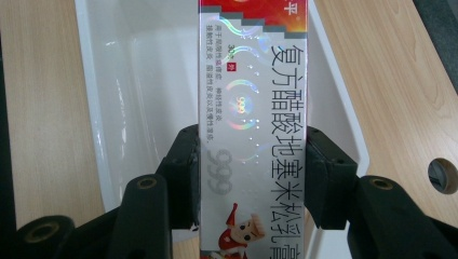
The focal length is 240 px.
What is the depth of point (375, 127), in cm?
32.6
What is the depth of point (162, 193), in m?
0.064
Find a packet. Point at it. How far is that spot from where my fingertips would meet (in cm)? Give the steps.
Where the fingertips would meet: at (247, 142), depth ≈ 11.2 cm
Packet: at (252, 29), depth ≈ 8.4 cm
Forward = object depth − fingertip depth = 8.4 − 11.2 = -2.8 cm
Right of the fingertips ≈ 0.0 cm
Down from the fingertips ≈ -4.2 cm
Straight-line distance = √(forward² + right² + down²) = √((-2.8)² + 0.0² + (-4.2)²) = 5.0 cm
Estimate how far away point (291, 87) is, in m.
0.085
